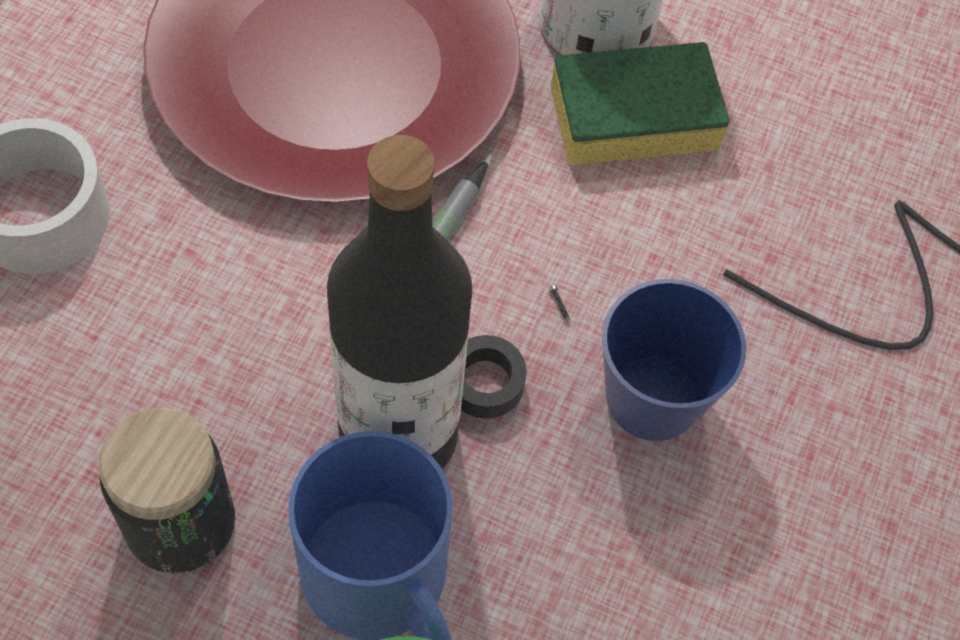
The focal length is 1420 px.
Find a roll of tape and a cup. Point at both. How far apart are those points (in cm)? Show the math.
Roll of tape: pixel (508, 362), depth ≈ 91.2 cm
Cup: pixel (669, 356), depth ≈ 92.8 cm
Offset in the image plane ≈ 10.6 cm
Depth offset = 92.8 − 91.2 = 1.6 cm
Straight-line distance = √(offset in the image plane² + depth offset²) = √(10.6² + 1.6²) = 10.7 cm
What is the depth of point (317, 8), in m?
1.055
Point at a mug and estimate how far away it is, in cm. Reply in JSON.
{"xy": [373, 534], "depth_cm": 86.4}
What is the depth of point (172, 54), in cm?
101.1
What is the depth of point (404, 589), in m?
0.765
